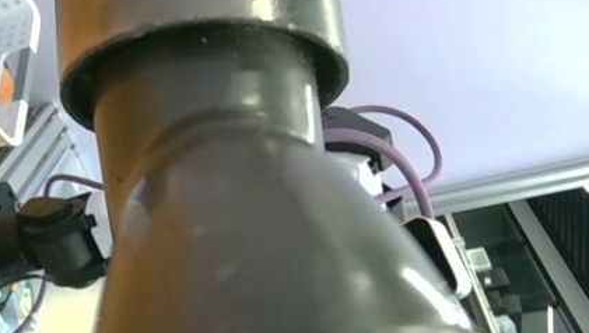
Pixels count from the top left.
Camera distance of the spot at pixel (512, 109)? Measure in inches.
34.5 inches.
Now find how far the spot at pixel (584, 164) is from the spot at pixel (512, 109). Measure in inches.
5.6 inches.
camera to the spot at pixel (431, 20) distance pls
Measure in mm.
812 millimetres.
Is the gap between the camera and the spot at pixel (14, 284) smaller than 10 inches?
No.
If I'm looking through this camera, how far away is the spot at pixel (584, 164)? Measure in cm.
91.5 centimetres.
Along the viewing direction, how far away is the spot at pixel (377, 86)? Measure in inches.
33.6 inches.
